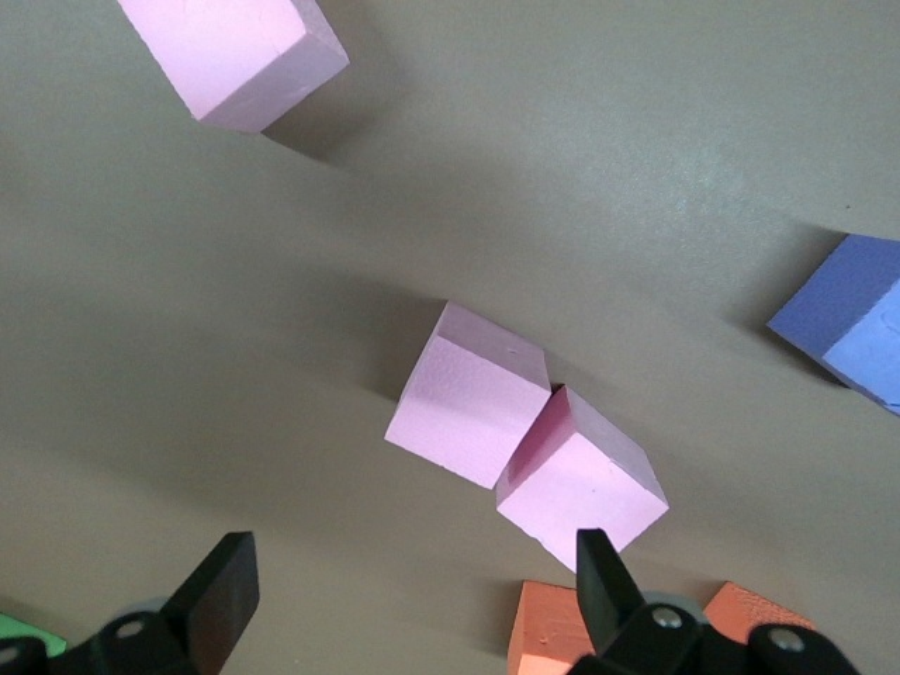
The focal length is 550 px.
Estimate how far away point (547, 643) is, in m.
0.306
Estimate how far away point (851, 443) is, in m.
0.299
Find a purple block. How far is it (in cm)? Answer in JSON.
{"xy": [841, 317], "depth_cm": 23.6}
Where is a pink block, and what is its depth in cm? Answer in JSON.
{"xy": [476, 393], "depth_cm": 25.0}
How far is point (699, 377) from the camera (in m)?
0.299
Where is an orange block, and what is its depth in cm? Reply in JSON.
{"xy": [736, 611], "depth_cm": 31.6}
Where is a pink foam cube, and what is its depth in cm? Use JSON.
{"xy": [577, 474], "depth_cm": 26.0}
